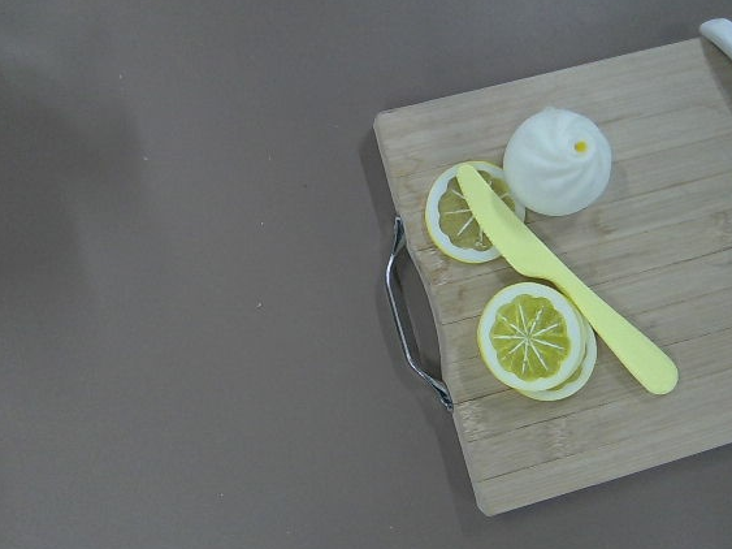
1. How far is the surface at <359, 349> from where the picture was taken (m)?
0.357 metres
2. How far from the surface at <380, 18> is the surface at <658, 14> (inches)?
7.1 inches
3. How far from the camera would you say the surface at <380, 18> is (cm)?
38.1 centimetres
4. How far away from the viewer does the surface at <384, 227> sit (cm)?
36.7 centimetres
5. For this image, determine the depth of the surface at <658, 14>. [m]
0.398 metres
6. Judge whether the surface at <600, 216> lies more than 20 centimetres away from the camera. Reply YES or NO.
YES
